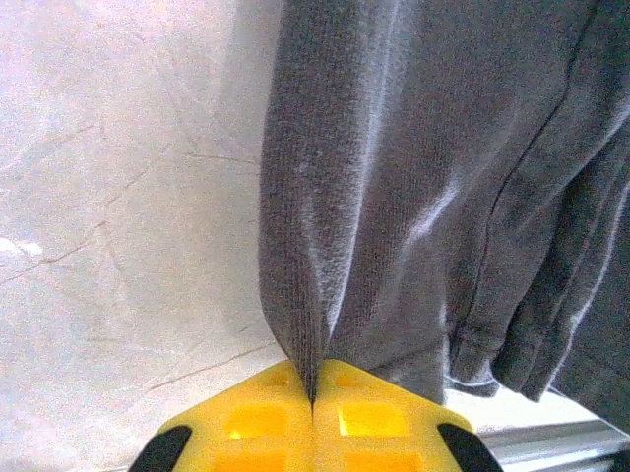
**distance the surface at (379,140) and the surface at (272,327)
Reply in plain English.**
The vector from the surface at (379,140) to the surface at (272,327) has a length of 59 millimeters.

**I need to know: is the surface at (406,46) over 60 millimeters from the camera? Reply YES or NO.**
YES

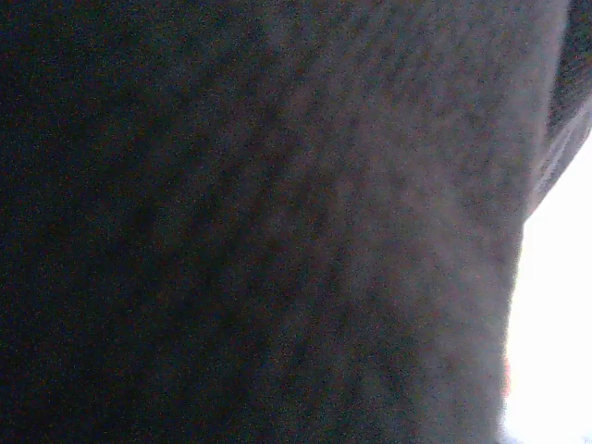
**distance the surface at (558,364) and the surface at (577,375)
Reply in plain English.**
The vector from the surface at (558,364) to the surface at (577,375) has a length of 21 millimeters.

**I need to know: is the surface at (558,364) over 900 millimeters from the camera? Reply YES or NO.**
NO

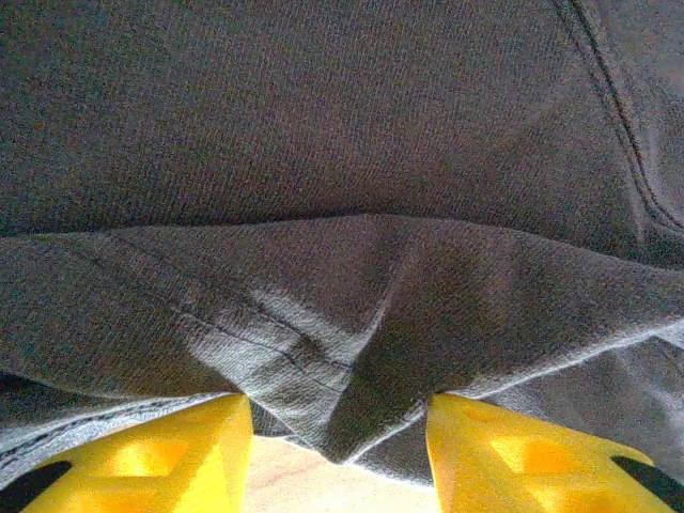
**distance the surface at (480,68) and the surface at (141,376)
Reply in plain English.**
The vector from the surface at (480,68) to the surface at (141,376) has a length of 106 millimeters.

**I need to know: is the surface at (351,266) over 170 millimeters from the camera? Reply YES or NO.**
NO

